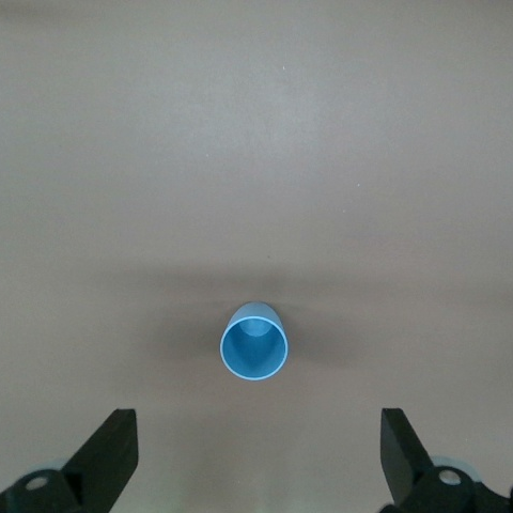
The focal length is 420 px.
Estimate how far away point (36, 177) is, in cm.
52.2
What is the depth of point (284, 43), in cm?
50.3
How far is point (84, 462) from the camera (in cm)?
11.8
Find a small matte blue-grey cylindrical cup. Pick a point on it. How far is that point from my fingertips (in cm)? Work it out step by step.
Where the fingertips would meet: pixel (260, 417), depth ≈ 16.4 cm
Small matte blue-grey cylindrical cup: pixel (253, 339), depth ≈ 57.3 cm
Forward = object depth − fingertip depth = 57.3 − 16.4 = 40.9 cm
Right of the fingertips ≈ -3.5 cm
Down from the fingertips ≈ 4.6 cm
Total distance = √(forward² + right² + down²) = √(40.9² + (-3.5)² + 4.6²) = 41.3 cm
